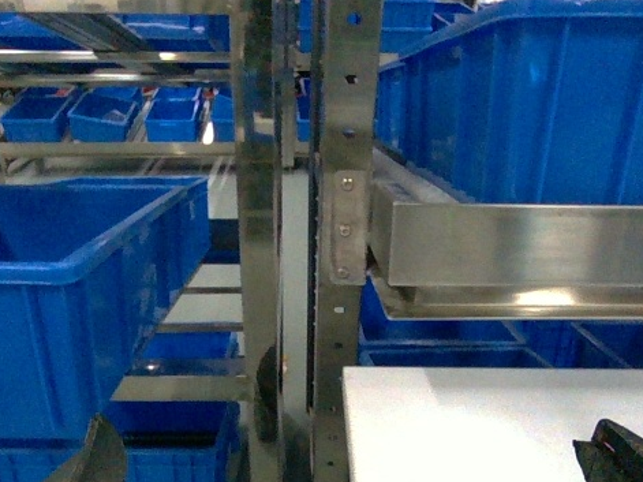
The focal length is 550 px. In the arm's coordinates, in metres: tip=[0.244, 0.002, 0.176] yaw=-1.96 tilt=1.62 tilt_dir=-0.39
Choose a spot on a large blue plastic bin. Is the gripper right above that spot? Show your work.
Large blue plastic bin: at (549, 98)
Going straight down, the gripper lands: below the image
Gap right in the image ~ 0.177 m
Gap up in the image ~ 0.372 m
Image right, in the arm's axes = (cos(yaw), sin(yaw)) = (cos(-1.96), sin(-1.96)) = (-0.379, -0.925)
Image up, in the arm's axes = (-sin(yaw), cos(yaw)) = (0.925, -0.379)
Move = gap right * image right + gap up * image up = 0.177 * (-0.379, -0.925) + 0.372 * (0.925, -0.379) = (0.277, -0.305) m
New position = tip + move = (0.244, 0.002) + (0.277, -0.305) = (0.521, -0.303) m
Distance to move = sqrt(0.277**2 + (-0.305)**2) = 0.412 m
Lined up (within 0.02 m)? 0.412 >= 0.02, so no
